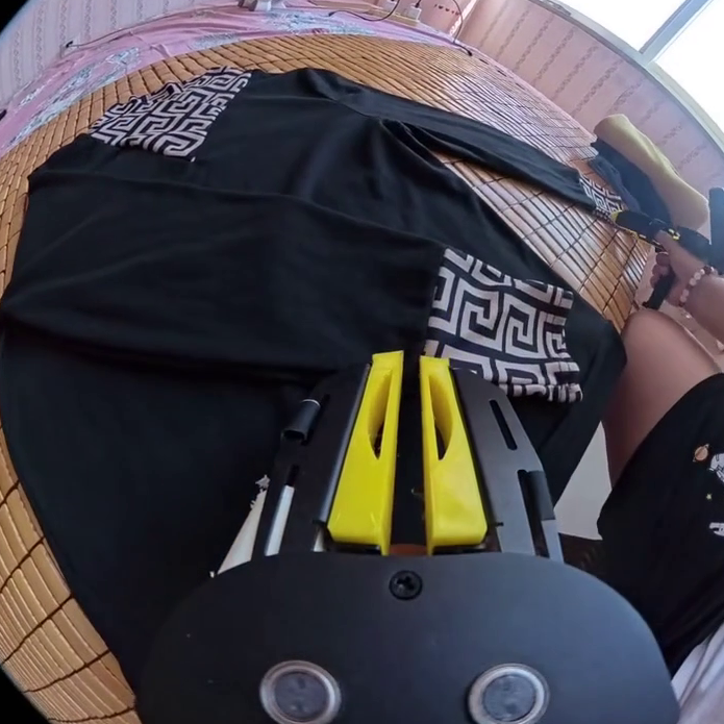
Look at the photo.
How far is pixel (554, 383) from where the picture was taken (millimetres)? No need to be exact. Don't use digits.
One hundred seventy millimetres
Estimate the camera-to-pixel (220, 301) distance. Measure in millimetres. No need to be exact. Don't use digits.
One hundred sixty-three millimetres
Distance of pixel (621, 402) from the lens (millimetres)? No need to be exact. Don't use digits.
Two hundred forty-two millimetres
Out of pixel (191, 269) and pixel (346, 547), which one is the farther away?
Pixel (191, 269)
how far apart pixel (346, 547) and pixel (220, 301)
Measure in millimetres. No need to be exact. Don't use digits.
One hundred forty-nine millimetres
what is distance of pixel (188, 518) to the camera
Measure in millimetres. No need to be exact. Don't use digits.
One hundred twenty-two millimetres
